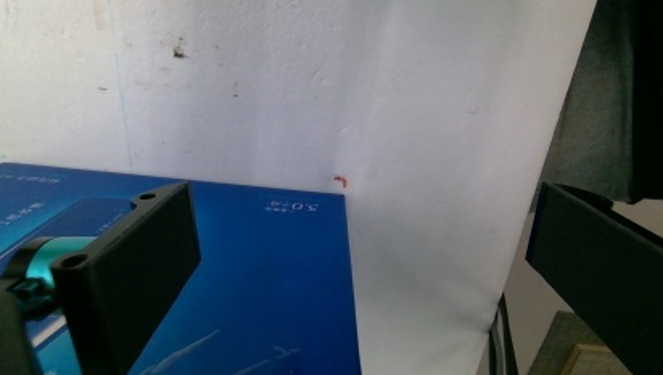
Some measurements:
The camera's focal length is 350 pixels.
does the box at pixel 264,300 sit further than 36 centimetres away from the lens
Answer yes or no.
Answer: no
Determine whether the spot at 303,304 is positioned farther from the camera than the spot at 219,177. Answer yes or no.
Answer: no
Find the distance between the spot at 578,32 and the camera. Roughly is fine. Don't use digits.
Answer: twenty-two centimetres
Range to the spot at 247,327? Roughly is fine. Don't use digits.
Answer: thirteen centimetres
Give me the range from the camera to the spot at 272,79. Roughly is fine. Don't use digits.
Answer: twenty-three centimetres
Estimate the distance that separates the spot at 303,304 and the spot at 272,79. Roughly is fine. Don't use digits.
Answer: fifteen centimetres
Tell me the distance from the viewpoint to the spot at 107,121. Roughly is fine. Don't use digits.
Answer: twenty-four centimetres
